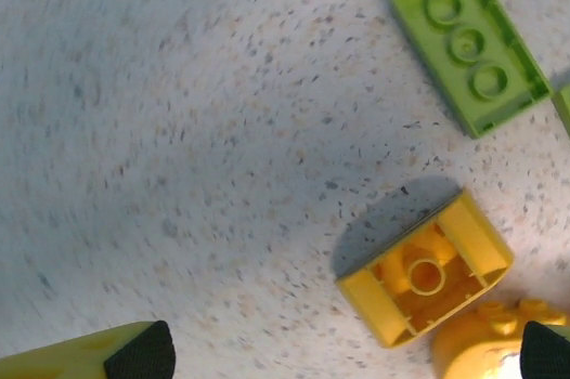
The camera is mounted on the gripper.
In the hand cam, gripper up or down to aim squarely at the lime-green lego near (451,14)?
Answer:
up
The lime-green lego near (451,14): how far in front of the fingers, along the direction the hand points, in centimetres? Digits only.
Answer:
10.2
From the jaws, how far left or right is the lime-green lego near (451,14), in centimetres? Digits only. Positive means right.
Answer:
+3.8
